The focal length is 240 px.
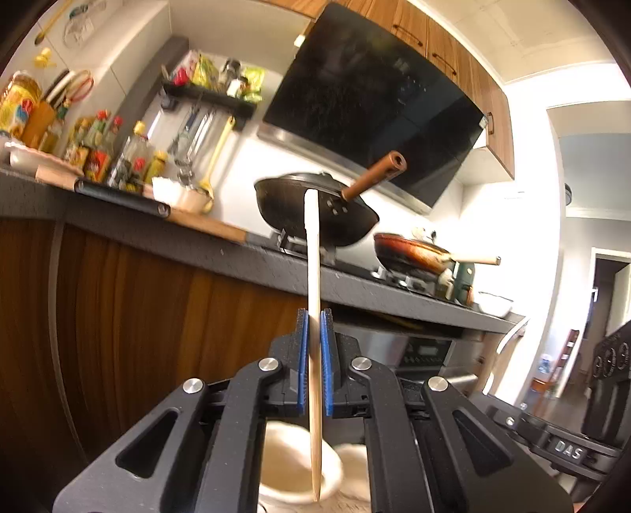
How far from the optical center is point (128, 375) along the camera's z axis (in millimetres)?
278

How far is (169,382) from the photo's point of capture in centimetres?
30.5

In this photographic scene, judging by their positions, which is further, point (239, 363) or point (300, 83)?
point (300, 83)

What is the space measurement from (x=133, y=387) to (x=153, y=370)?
0.06 metres

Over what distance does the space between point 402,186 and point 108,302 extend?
1108 mm

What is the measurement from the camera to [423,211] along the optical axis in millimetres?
1115

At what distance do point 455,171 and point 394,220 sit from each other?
408mm

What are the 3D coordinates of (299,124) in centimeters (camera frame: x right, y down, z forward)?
(-5.0, -49.7, 80.5)

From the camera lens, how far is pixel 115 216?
24.0cm

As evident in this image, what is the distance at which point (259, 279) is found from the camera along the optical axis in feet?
1.05

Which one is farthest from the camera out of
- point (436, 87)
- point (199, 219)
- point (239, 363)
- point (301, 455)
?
point (436, 87)

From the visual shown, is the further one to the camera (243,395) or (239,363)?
(239,363)

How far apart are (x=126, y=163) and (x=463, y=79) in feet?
4.61

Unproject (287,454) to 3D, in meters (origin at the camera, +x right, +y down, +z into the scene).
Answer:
(-0.021, 0.166, 0.156)

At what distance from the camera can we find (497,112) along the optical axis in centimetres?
85.4

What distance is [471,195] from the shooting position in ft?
4.07

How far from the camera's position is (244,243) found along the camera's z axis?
12.19 inches
